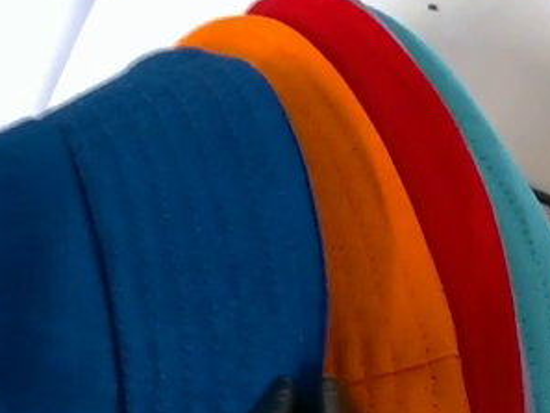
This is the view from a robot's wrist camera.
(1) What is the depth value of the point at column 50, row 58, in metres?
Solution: 0.821
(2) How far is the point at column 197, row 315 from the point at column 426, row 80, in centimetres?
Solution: 7.9
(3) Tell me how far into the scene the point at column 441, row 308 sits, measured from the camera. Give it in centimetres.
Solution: 15.3
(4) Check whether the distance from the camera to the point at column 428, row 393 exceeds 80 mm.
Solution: yes
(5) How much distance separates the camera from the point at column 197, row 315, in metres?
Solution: 0.160
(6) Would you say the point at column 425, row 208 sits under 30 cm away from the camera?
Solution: yes
